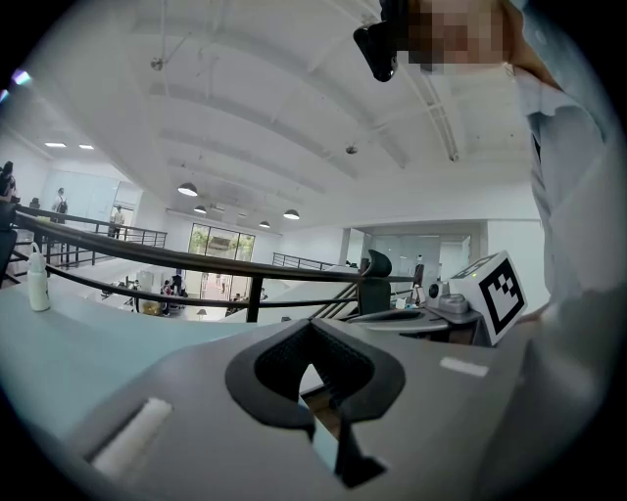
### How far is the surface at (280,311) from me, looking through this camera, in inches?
approximately 97.6 inches

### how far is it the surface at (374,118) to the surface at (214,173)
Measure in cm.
approximately 468.1 centimetres

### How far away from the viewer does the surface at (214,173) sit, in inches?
approximately 156.8 inches

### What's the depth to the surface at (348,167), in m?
approximately 3.732 metres

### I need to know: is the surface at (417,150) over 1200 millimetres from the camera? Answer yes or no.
yes

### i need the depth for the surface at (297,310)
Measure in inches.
approximately 106.3 inches

